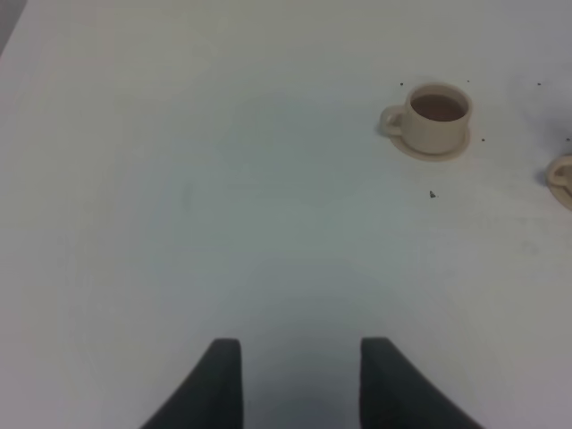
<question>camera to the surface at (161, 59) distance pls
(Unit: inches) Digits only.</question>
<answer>22.3</answer>
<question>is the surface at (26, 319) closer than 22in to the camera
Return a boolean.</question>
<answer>True</answer>
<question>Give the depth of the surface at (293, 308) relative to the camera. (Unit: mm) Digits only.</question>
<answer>396</answer>
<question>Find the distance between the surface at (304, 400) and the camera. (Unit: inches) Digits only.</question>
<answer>14.0</answer>
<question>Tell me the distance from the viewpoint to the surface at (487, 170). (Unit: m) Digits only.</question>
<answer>0.473</answer>
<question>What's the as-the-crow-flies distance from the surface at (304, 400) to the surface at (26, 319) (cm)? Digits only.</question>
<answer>20.8</answer>
